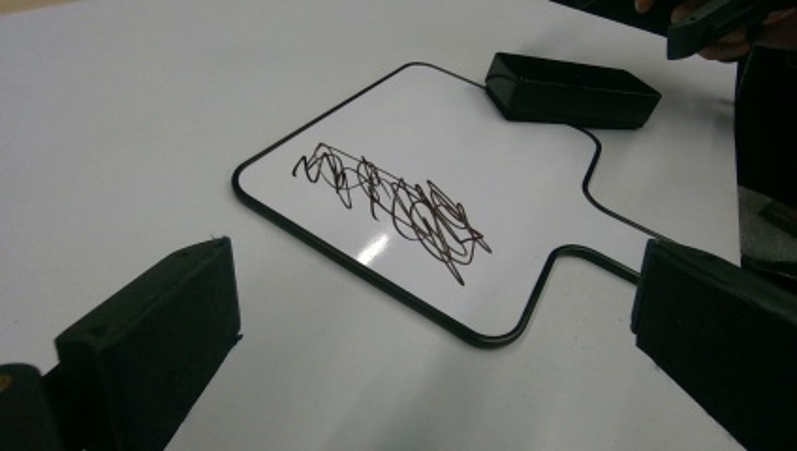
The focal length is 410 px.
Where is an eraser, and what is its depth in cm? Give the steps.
Pixel: (568, 89)
Opposite edges: (485, 82), (654, 107)
Size in the image = √((654 - 485)² + (107 - 82)²) = 171 px
Actual size ≈ 12.7 cm
Distance = focal length × actual size / size in the image = 410 × 12.7 / 171 = 30.5 cm
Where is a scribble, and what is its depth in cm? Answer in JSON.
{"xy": [395, 202], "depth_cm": 21.5}
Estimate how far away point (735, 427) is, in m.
0.07
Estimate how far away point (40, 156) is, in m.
0.20
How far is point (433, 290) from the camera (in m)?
0.18
